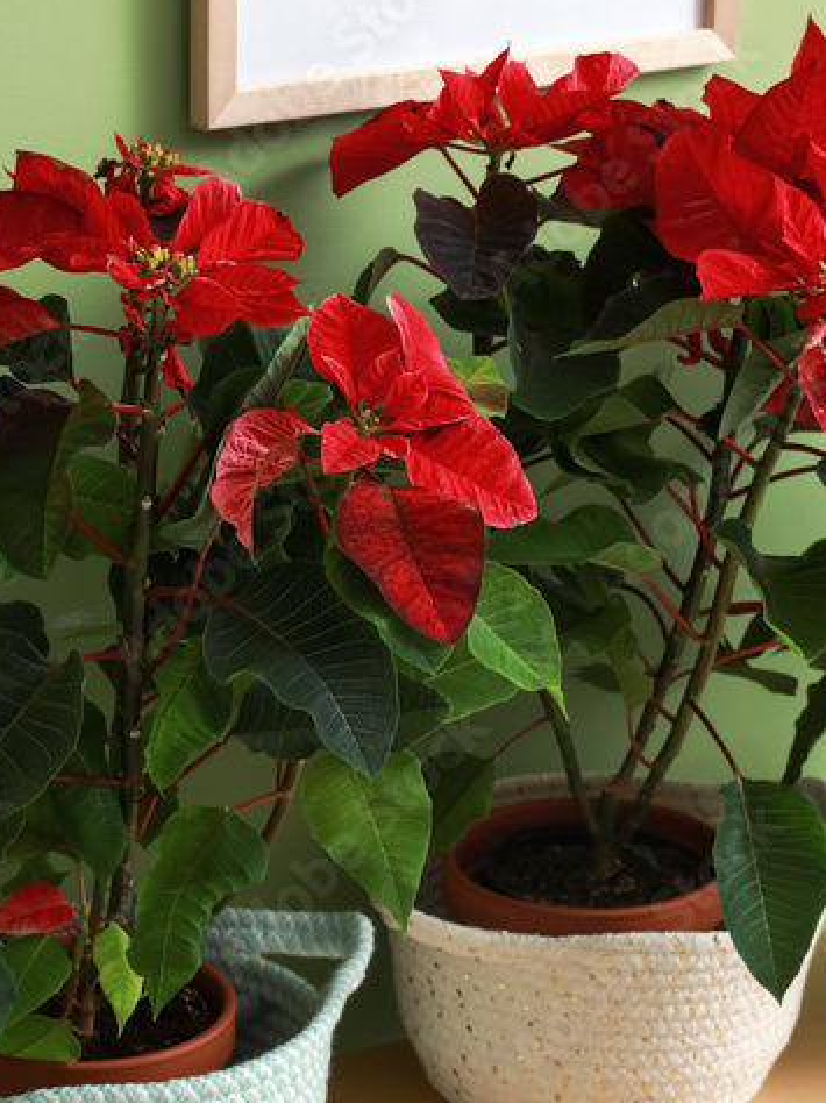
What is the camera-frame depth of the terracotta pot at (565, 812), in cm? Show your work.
Edges: (441, 872), (711, 861)
Real span across the line of sight: about 14.5 cm
Span in the image = sqrt((711 - 441)^2 + (872 - 861)^2) = 270 px
Focal length: about 2340 px
Distance from the camera = focal length * real span / span in the image = 2340 * 14.5 / 270 = 125.7 cm
